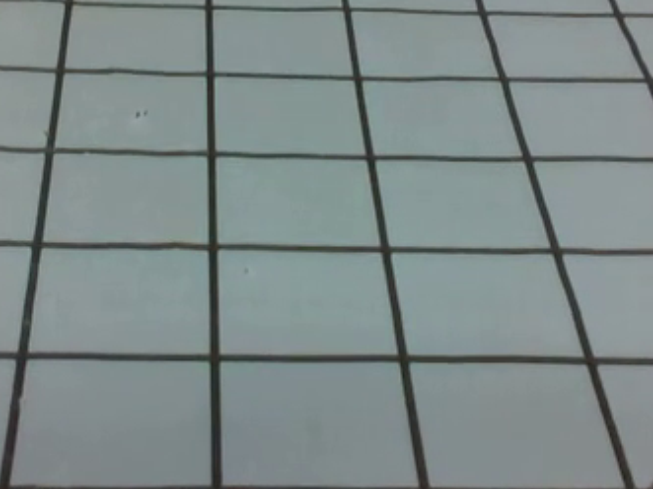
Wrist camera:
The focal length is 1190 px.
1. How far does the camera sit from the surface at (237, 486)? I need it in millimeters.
294 millimeters, roughly.
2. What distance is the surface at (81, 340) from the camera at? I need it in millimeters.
Roughly 320 millimeters from the viewpoint.
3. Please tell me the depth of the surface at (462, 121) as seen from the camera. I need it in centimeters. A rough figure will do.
Its depth is about 41 centimeters.
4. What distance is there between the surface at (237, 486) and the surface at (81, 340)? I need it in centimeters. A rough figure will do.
approx 6 centimeters
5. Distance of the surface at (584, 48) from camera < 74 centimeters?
Yes
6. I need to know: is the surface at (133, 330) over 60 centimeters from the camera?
No
